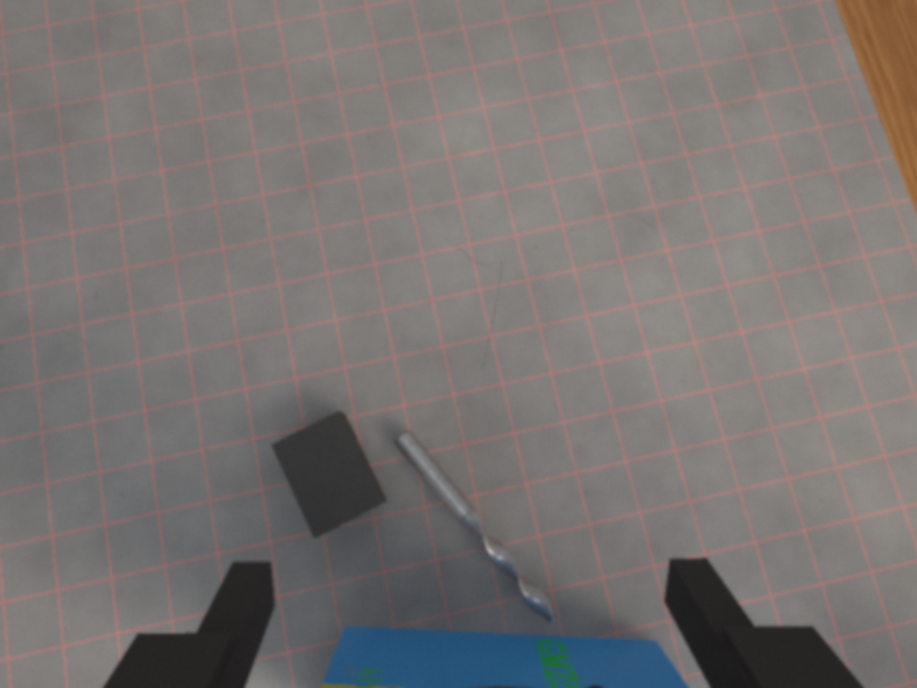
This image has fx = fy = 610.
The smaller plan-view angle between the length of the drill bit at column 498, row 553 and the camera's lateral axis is 50°.
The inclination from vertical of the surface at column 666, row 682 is 12°.
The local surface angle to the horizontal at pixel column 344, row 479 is 0°.
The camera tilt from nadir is 12°.
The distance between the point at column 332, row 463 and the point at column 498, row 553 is 4 in.
